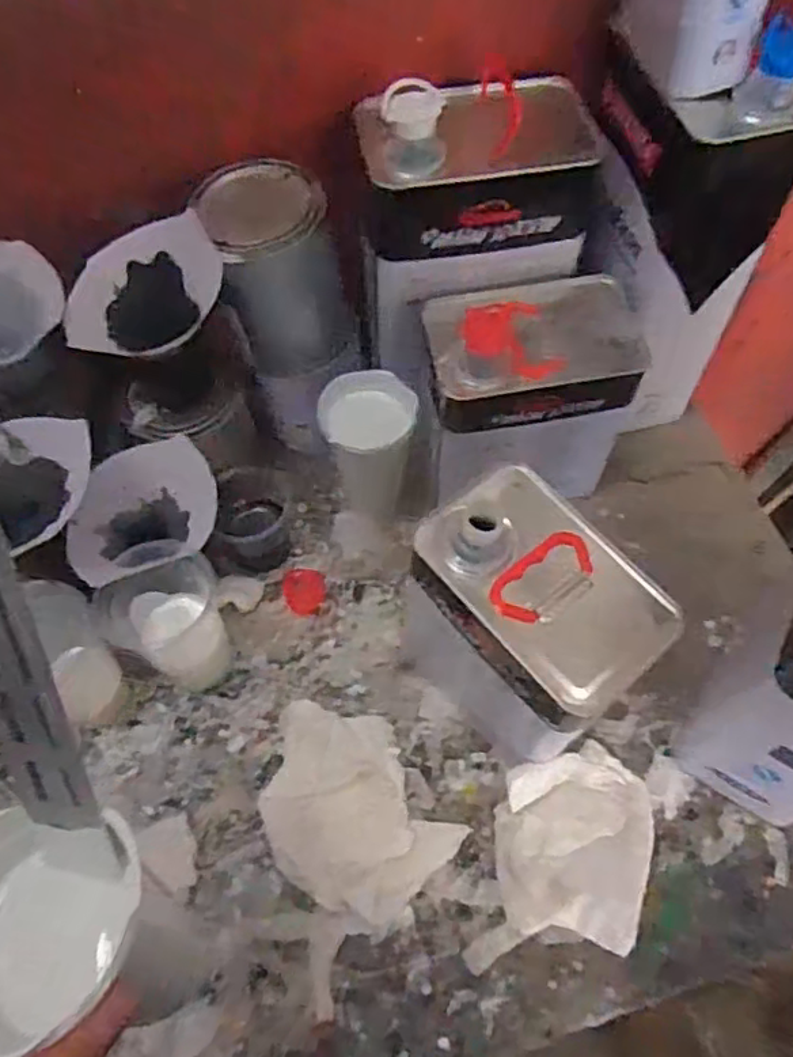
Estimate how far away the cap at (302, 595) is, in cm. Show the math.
Edges: (304, 568), (304, 616)
Real size ~ 4.4 cm
Size in pixels = 616 - 568 = 48 px
Focal length ~ 760 px
Depth = focal length * real size / size in pixels = 760 * 4.4 / 48 = 69.7 cm
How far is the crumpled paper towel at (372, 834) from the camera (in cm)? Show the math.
Edges: (283, 712), (454, 856)
Real size ~ 17.3 cm
Size in pixels = sqrt((454 - 283)**2 + (856 - 712)**2) = 224 px
Depth = focal length * real size / size in pixels = 760 * 17.3 / 224 = 58.7 cm
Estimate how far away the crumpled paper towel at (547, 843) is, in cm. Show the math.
Edges: (599, 744), (474, 973)
Real size ~ 19.7 cm
Size in pixels = sqrt((599 - 474)**2 + (973 - 744)**2) = 261 px
Depth = focal length * real size / size in pixels = 760 * 19.7 / 261 = 57.4 cm
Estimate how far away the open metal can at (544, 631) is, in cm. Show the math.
Edges: (427, 516), (613, 704)
Real size ~ 19.8 cm
Size in pixels = sqrt((613 - 427)**2 + (704 - 516)**2) = 264 px
Depth = focal length * real size / size in pixels = 760 * 19.8 / 264 = 57.0 cm
